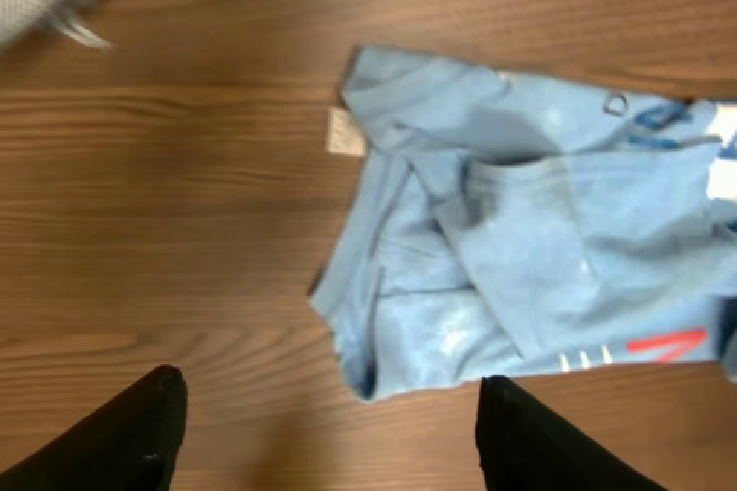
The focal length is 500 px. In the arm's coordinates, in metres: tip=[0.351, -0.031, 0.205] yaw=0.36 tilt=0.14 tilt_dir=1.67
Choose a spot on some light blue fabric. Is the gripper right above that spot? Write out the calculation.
Light blue fabric: at (571, 221)
Where the gripper would land: (321, 162)
Gap right in the image ≈ 0.142 m
Gap up in the image ≈ -0.027 m
Image right, in the arm's axes = (cos(yaw), sin(yaw)) = (cos(0.36), sin(0.36)) = (0.936, 0.352)
Image up, in the arm's axes = (-sin(yaw), cos(yaw)) = (-0.352, 0.936)
Move = gap right × image right + gap up × image up = 0.142 × (0.936, 0.352) + (-0.027) × (-0.352, 0.936) = (0.142, 0.025) m
New position = tip + move = (0.351, -0.031) + (0.142, 0.025) = (0.493, -0.006) m
Distance to move = √(0.142² + 0.025²) = 0.144 m
Lined up (within 0.02 m)? 0.144 ≥ 0.02, so no
